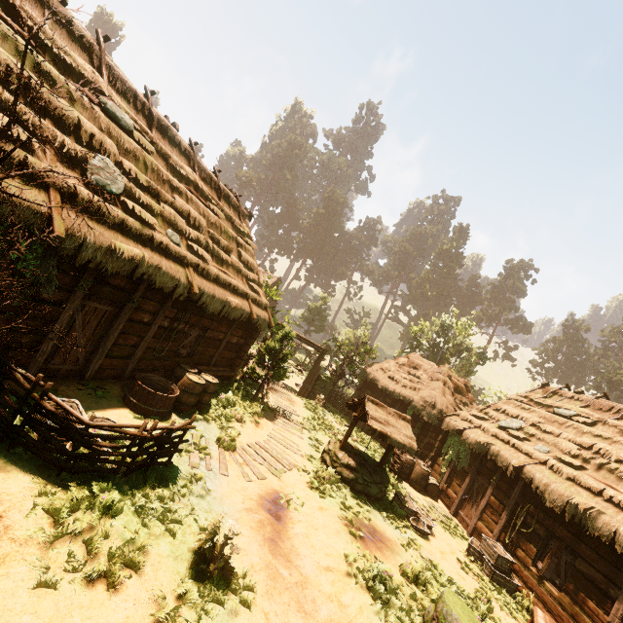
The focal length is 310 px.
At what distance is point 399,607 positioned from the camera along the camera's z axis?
6078 mm

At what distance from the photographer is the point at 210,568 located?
4832 mm

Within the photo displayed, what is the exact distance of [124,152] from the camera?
809cm

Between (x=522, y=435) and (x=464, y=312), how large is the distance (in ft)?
178

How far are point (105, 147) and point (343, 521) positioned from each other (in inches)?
431

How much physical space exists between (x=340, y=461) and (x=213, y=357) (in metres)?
6.40

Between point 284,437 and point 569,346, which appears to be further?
point 569,346

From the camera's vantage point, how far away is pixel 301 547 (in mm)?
6559

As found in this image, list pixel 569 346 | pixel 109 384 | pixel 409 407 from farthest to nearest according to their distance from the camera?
pixel 569 346
pixel 409 407
pixel 109 384

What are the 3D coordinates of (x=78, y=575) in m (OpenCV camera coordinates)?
(-2.86, 3.25, 3.83)

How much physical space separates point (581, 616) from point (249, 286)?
1461 cm

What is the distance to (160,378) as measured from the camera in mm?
9195

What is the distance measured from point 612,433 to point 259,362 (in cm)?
1432

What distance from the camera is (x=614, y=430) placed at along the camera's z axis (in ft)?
39.9

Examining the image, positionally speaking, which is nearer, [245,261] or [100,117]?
[100,117]

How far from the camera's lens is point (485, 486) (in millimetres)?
13164

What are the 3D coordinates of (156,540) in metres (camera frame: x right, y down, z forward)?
(-2.42, 3.58, 4.86)

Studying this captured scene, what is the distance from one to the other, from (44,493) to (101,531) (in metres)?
1.02

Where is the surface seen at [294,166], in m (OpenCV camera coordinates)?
(-3.50, -29.70, 64.00)

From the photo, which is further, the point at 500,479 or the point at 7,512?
the point at 500,479

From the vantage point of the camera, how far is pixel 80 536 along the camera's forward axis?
4195 millimetres

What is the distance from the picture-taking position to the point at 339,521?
8023mm

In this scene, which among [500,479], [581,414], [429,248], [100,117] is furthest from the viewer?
[429,248]
